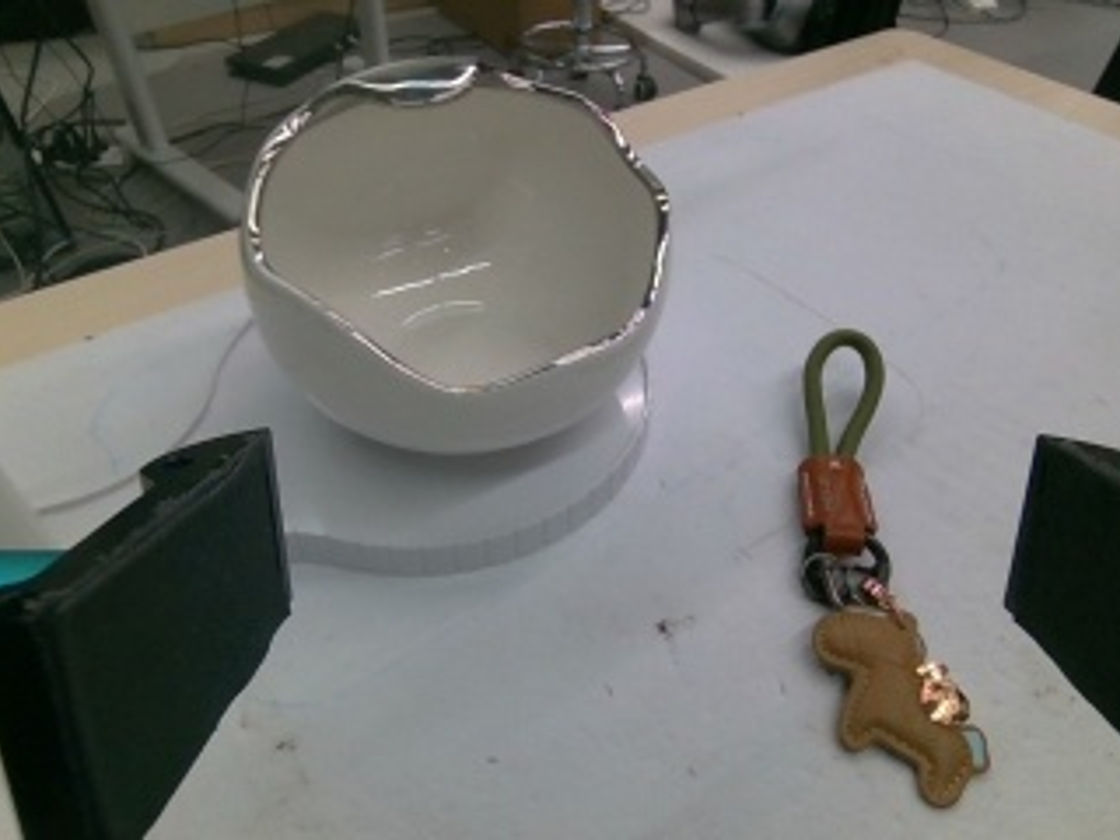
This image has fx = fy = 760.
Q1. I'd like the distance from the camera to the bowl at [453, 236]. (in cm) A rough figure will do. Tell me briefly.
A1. 29 centimeters or so.

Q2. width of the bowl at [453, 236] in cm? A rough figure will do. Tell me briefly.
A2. Somewhere near 12 centimeters.

